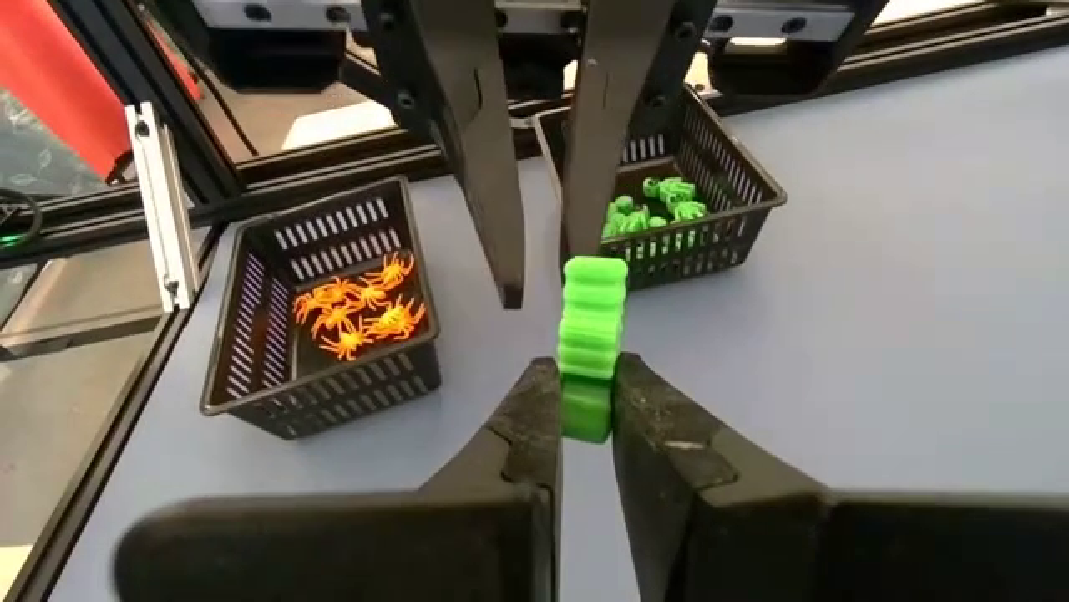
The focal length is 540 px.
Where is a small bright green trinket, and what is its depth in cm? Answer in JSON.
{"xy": [588, 326], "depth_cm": 9.6}
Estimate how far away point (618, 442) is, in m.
0.095
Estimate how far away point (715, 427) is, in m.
0.074
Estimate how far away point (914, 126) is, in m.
0.387
